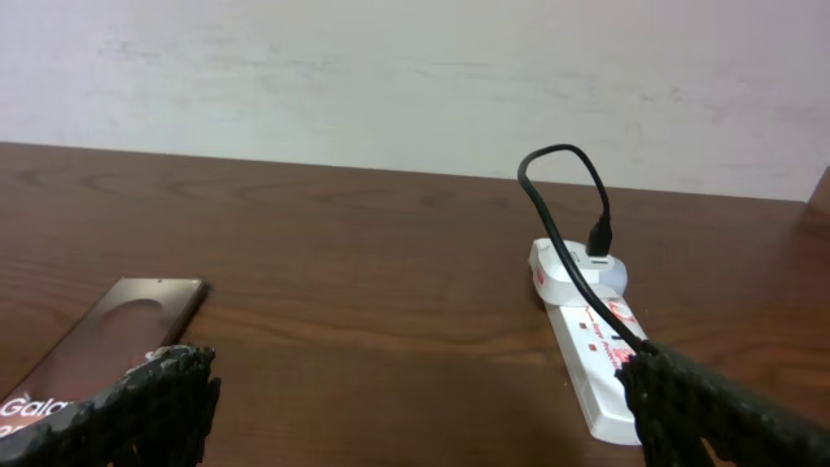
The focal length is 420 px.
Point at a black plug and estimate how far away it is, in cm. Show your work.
Pixel: (601, 235)
Edges: (595, 256), (606, 214)
Size in the image = √((606 - 595)² + (256 - 214)²) = 43 px
Physical size ≈ 3.5 cm
Depth = focal length × physical size / size in the image = 420 × 3.5 / 43 = 34.2 cm
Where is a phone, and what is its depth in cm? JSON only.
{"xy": [136, 318], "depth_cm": 32.7}
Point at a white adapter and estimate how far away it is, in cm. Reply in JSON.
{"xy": [594, 349], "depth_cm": 30.1}
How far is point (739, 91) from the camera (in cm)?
53.9
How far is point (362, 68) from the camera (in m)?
0.550
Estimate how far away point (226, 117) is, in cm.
58.8
